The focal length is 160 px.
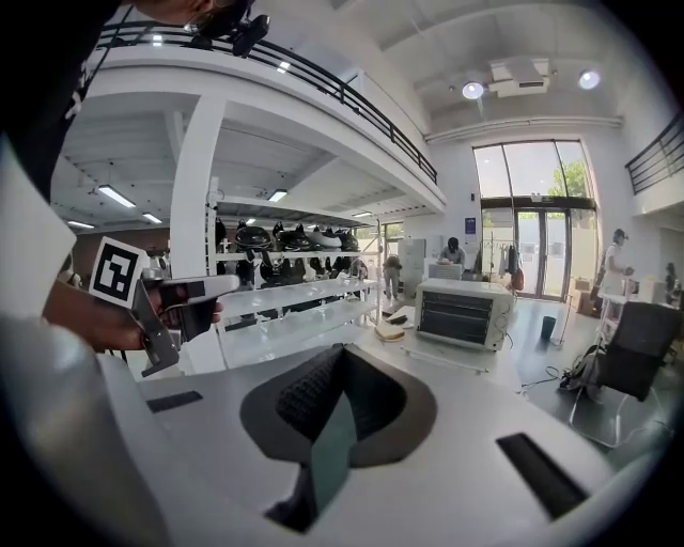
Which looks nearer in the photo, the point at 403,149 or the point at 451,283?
the point at 451,283

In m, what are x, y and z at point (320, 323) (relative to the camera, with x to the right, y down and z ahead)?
(-0.304, 0.705, 1.889)

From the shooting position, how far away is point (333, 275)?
262.1 centimetres

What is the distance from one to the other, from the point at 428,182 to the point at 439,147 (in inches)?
102.50

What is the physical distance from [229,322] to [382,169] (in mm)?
2848

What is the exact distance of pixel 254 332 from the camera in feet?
5.189

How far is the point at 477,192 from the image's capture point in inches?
142.58

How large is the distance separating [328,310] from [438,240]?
12.997 ft

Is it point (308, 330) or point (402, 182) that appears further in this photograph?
point (402, 182)

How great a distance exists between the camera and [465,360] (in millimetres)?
511

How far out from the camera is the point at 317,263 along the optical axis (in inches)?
89.85

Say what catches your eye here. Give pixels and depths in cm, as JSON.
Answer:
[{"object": "oven", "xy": [462, 313], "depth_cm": 63.2}]

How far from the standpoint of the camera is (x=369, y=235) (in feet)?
21.691

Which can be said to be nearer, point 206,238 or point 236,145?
point 206,238

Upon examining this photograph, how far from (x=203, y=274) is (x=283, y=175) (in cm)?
255.6

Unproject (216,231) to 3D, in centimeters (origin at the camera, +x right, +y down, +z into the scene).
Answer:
(-128.2, -34.1, 134.1)

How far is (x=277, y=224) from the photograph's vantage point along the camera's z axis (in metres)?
1.870

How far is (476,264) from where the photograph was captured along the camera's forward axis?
3801 mm
